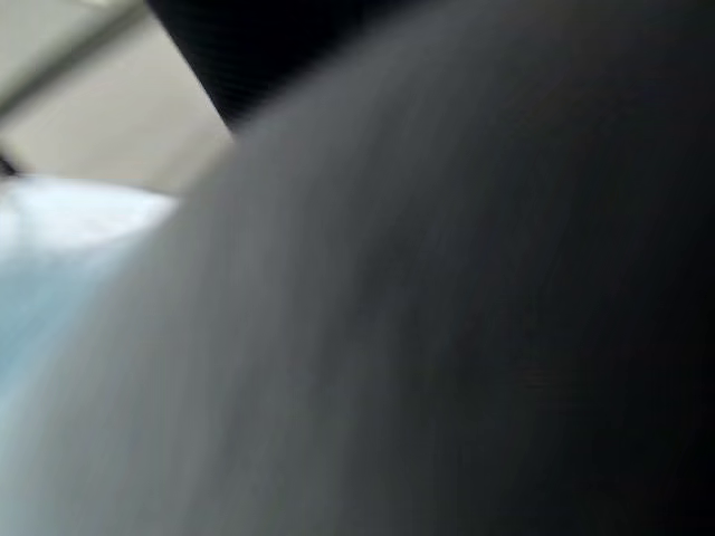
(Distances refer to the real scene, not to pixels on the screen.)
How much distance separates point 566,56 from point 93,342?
0.399 feet

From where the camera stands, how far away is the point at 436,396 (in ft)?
0.17

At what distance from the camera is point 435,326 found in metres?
0.06

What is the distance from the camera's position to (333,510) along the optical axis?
0.174ft

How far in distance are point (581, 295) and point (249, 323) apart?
2.37 inches

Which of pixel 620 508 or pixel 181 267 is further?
pixel 181 267

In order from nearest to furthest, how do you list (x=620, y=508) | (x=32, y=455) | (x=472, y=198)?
(x=620, y=508)
(x=472, y=198)
(x=32, y=455)

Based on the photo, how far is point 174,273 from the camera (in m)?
0.09

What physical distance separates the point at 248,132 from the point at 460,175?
4.7 centimetres

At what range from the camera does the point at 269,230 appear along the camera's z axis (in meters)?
0.08

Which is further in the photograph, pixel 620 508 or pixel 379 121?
pixel 379 121

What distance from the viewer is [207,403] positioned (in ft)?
0.23

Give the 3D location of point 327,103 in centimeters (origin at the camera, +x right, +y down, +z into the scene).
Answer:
(-0.7, -3.6, 6.8)

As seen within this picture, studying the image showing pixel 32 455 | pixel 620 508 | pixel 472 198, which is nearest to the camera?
pixel 620 508

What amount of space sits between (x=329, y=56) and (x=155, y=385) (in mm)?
81

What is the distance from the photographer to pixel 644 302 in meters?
0.04

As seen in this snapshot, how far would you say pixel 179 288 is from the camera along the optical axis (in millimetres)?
86

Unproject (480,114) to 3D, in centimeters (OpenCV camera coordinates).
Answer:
(2.1, -3.1, 6.2)

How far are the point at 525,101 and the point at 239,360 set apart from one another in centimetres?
7.1

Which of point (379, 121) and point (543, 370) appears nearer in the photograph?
point (543, 370)

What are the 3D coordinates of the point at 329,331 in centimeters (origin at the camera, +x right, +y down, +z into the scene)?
(-0.7, 0.8, 6.5)

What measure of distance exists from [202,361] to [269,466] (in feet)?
0.09

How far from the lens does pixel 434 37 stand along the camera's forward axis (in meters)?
0.06
